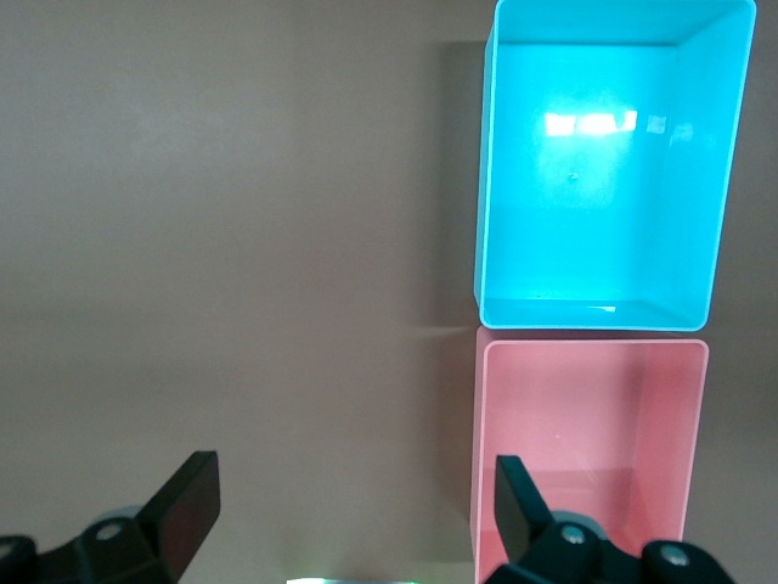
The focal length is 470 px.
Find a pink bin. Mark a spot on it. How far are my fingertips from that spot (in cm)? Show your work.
Where the fingertips would meet: pixel (360, 465), depth ≈ 16.4 cm
Pink bin: pixel (598, 414), depth ≈ 62.3 cm
Forward = object depth − fingertip depth = 62.3 − 16.4 = 45.9 cm
Right of the fingertips ≈ 28.6 cm
Down from the fingertips ≈ 10.0 cm
Distance = √(forward² + right² + down²) = √(45.9² + 28.6² + 10.0²) = 55.0 cm
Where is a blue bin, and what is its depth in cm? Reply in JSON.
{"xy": [612, 96], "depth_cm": 54.5}
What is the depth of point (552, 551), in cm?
9.8
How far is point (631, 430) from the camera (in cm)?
62.8
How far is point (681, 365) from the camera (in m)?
0.545
